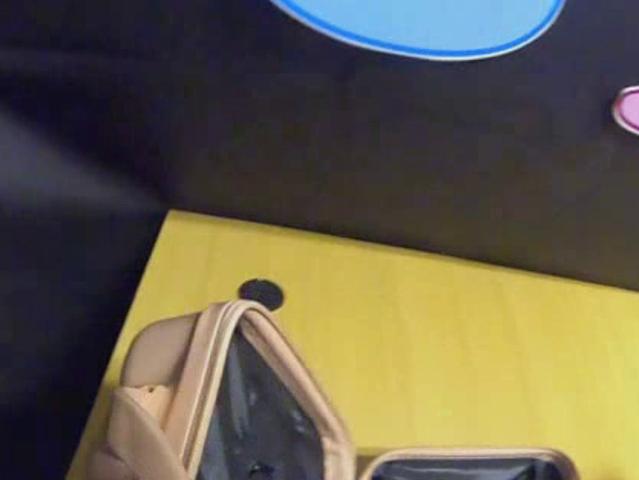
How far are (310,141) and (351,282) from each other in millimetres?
217

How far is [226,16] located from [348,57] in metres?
0.110

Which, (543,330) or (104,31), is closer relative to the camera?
(104,31)

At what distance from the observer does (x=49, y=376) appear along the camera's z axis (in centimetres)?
66.1

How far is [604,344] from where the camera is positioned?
64.1 cm

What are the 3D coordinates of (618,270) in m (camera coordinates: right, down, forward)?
(0.492, 0.044, 0.690)

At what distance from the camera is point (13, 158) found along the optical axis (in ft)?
1.475

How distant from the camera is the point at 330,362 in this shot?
0.519m

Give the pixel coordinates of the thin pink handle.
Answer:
(157,473)

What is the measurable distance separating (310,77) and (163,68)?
130 millimetres

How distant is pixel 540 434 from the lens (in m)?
0.498

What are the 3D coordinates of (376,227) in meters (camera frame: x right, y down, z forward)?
(0.072, -0.018, 0.621)

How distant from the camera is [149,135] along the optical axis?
476mm

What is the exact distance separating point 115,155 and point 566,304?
26.09 inches

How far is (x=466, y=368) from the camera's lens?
0.553m

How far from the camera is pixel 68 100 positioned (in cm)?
42.0

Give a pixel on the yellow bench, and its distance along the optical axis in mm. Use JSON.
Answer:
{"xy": [506, 350], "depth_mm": 588}

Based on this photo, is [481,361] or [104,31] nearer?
[104,31]

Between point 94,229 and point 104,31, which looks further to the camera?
point 94,229
